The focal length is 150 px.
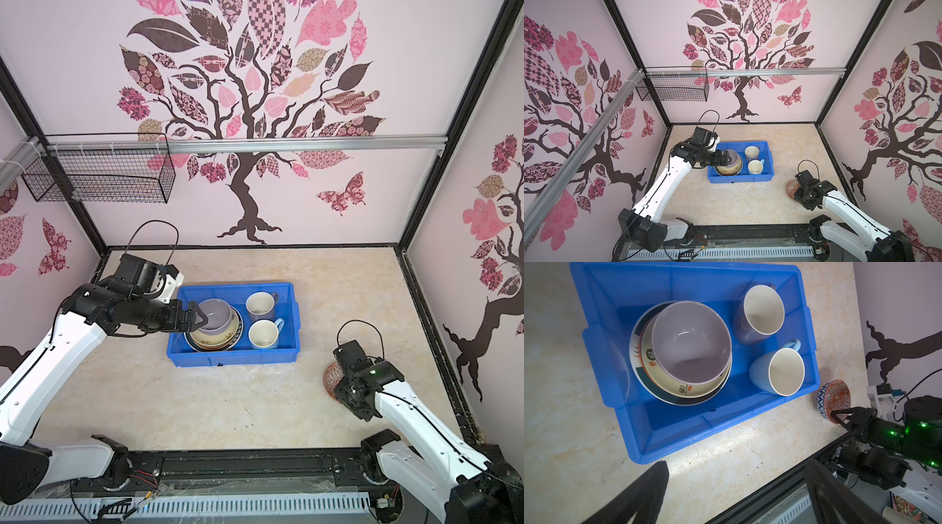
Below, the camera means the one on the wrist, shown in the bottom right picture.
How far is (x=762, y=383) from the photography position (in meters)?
0.286

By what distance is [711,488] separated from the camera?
1.066ft

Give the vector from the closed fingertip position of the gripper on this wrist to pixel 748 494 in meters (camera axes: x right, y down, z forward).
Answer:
(0.035, 0.194, 0.268)

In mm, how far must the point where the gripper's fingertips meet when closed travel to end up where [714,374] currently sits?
157

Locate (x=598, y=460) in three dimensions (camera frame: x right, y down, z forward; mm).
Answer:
(-228, 113, 245)

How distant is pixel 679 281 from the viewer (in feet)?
0.772

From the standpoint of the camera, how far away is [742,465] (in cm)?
35.6

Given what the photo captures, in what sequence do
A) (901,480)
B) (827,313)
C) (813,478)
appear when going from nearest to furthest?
(813,478) → (901,480) → (827,313)

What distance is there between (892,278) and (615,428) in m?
0.917

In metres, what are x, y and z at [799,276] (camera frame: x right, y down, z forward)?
(0.133, -0.214, 0.301)

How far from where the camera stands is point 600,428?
0.246 meters

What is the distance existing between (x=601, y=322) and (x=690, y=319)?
0.366ft

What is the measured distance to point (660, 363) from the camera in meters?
0.198

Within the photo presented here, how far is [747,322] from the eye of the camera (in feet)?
0.867

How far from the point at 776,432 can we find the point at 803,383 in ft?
0.477

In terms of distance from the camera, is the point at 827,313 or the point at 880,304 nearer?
the point at 827,313

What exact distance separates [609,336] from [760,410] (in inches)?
9.43

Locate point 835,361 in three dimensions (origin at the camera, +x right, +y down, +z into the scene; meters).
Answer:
(0.346, -0.083, 0.501)

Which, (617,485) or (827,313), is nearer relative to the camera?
(617,485)

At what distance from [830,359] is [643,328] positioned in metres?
0.535

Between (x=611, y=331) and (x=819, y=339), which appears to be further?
(x=819, y=339)

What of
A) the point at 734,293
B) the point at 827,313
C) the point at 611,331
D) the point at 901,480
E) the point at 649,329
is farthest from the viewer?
the point at 827,313

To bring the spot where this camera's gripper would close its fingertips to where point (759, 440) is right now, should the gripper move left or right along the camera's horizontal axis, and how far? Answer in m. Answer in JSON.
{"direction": "right", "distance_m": 0.066}

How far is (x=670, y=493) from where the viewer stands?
29.1 cm

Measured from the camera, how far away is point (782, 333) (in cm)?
36.9

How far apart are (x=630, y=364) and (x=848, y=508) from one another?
0.975 feet

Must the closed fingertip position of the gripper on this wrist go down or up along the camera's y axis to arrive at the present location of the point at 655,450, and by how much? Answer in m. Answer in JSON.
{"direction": "down", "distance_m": 0.027}
